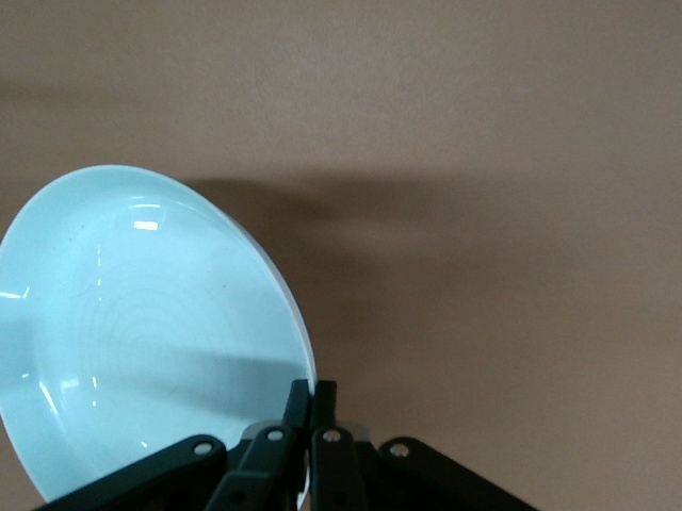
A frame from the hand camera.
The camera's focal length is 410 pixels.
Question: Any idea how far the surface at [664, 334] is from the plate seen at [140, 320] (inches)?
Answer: 13.3 inches

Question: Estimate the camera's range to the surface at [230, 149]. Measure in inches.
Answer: 10.0 inches

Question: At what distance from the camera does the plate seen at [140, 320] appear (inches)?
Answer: 7.6 inches

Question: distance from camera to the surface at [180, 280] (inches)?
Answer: 7.2 inches

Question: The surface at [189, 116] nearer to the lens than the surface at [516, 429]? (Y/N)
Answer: Y

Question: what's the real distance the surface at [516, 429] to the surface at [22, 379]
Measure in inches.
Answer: 12.5 inches

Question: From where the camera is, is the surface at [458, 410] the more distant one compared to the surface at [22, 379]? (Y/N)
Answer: Y

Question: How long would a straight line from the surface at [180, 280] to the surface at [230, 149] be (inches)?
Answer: 4.1 inches

